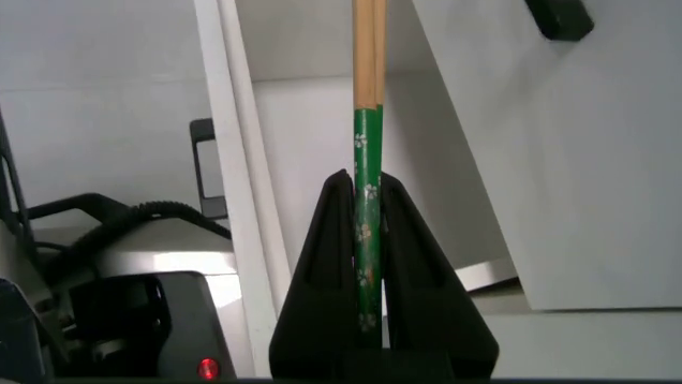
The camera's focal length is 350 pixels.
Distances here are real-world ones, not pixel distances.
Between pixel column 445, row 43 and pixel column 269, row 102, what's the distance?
23.6 cm
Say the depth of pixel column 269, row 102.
44.1 cm
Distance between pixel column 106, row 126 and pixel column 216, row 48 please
65.7 cm
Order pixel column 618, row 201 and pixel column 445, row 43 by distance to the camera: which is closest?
Pixel column 618, row 201
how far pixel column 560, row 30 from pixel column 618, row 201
9.1 cm
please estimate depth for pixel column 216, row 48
25.4 cm
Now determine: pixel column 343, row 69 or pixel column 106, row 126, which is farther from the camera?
Pixel column 106, row 126
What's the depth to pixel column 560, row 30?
17.6 cm
